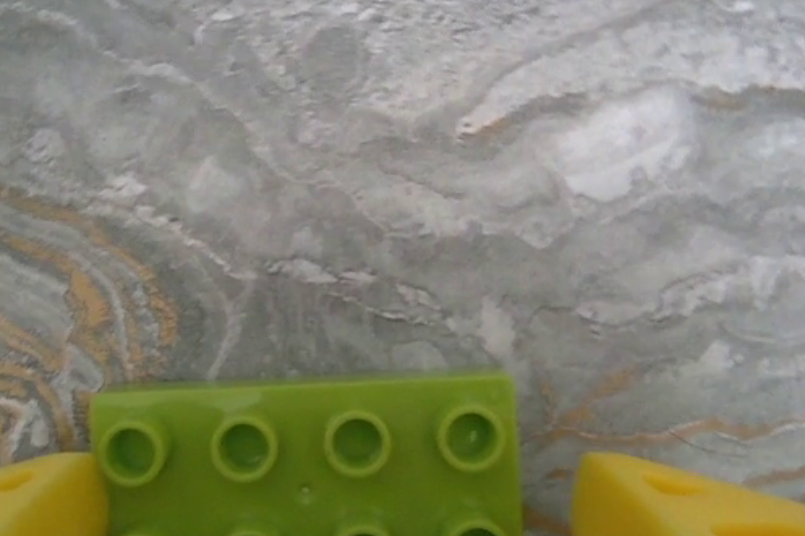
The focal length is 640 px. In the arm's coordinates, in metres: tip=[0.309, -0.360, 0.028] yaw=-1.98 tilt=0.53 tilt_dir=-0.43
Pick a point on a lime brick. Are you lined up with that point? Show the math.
Lime brick: at (306, 484)
Where the gripper would land: (335, 488)
Gap right in the image ~ -0.004 m
Gap up in the image ~ 0.000 m
Image right, in the arm's axes = (cos(yaw), sin(yaw)) = (cos(-1.98), sin(-1.98)) = (-0.398, -0.917)
Image up, in the arm's axes = (-sin(yaw), cos(yaw)) = (0.917, -0.398)
Move = gap right * image right + gap up * image up = -0.004 * (-0.398, -0.917) + 0.000 * (0.917, -0.398) = (0.002, 0.004) m
Goal = tip + move = (0.309, -0.360) + (0.002, 0.004) = (0.311, -0.356) m
Length of the move = sqrt(0.002**2 + 0.004**2) = 0.004 m
Lined up (within 0.02 m)? 0.004 < 0.02, so yes
